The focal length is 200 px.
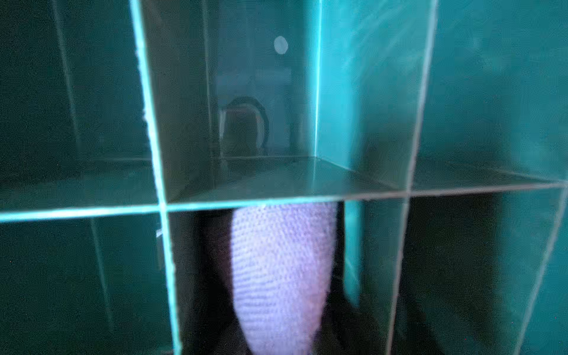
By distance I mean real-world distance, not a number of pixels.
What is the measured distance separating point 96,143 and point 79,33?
46mm

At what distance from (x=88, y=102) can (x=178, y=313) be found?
0.102m

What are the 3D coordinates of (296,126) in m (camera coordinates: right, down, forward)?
(0.010, -0.022, 0.104)

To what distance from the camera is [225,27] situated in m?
0.093

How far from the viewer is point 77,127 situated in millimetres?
96

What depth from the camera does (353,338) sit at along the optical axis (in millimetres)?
61

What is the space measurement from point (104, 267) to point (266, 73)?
5.16 inches

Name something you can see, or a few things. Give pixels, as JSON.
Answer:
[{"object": "purple sock", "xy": [282, 270]}]

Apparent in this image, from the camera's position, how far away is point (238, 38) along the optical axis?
9.4 cm

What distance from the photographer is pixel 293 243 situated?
0.061 metres

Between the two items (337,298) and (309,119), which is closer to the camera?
(337,298)

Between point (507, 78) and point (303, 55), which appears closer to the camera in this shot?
point (507, 78)

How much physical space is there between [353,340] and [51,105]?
14.9cm

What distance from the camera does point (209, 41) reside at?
0.300 ft

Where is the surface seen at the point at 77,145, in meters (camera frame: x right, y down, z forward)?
(-0.097, -0.012, 0.097)

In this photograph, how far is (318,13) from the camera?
9.8 centimetres

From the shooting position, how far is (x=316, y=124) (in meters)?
0.104
